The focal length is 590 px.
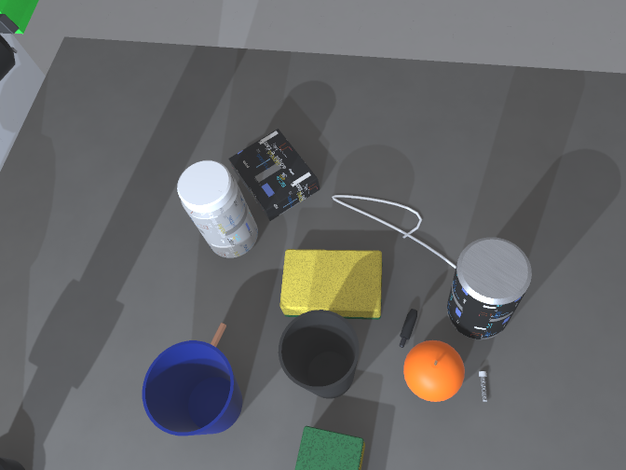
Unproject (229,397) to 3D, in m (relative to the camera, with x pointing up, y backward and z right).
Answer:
(-0.149, -0.543, -0.076)

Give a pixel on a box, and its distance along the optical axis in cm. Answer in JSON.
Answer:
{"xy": [274, 174], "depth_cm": 71.7}

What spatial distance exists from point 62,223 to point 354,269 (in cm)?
38.6

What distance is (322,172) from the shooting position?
0.743m

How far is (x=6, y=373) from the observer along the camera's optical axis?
2.229 feet

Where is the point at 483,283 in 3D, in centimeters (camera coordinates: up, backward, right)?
(-4.4, -52.9, 15.2)

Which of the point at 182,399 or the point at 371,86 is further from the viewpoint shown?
the point at 371,86

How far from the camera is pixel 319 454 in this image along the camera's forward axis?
22.16 inches

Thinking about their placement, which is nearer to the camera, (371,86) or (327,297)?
(327,297)

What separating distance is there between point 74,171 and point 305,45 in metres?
1.449

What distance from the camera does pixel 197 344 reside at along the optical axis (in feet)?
1.872

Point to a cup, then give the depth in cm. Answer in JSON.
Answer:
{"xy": [192, 390], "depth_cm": 63.9}

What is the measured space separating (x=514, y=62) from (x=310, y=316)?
1661 millimetres

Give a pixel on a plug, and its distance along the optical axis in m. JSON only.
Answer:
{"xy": [408, 326], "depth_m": 0.633}

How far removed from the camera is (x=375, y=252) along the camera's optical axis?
653 mm

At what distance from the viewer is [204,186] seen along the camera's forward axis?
602mm

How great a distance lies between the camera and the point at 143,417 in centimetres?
63.8

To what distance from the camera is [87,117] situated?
83.0 cm

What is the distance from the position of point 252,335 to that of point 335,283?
11.1 centimetres
